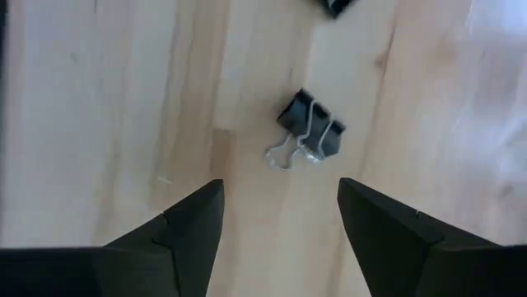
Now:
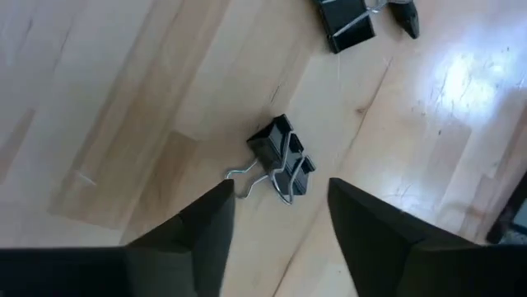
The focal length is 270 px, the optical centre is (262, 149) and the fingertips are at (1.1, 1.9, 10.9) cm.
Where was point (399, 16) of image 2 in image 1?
out of view
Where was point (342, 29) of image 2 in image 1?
out of view
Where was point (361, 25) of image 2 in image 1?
out of view
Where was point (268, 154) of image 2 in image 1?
[298, 126]
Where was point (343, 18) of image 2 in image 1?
out of view
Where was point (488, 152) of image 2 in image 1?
out of view
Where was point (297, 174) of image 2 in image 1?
[324, 137]
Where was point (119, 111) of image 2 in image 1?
[172, 124]
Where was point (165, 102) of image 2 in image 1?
[203, 107]
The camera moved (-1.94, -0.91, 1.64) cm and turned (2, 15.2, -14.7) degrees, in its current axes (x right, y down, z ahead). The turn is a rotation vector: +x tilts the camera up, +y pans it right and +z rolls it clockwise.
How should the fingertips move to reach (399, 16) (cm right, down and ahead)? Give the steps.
In image 1: out of view, so can't triangulate
Depth ≈ 14.1 cm
Right of the camera ≈ 7.3 cm
Down from the camera ≈ -7.0 cm
From the fingertips = (right, down, depth) - fingertips = (7.3, -7.0, 14.1) - (1.1, 1.9, 10.9) = (6.2, -8.9, 3.2) cm
Is that point where the fingertips would close? no
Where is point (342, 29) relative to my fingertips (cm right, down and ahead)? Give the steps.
In image 1: out of view, so can't triangulate
Depth ≈ 12.5 cm
Right of the camera = (x - centre x) * depth / focal length = (342 - 262) * 12.5 / 270 = 3.7 cm
Down from the camera = (y - centre y) * depth / focal length = (29 - 149) * 12.5 / 270 = -5.6 cm
From the fingertips = (right, down, depth) - fingertips = (3.7, -5.6, 12.5) - (1.1, 1.9, 10.9) = (2.6, -7.5, 1.6) cm
Is that point where the fingertips would close? no
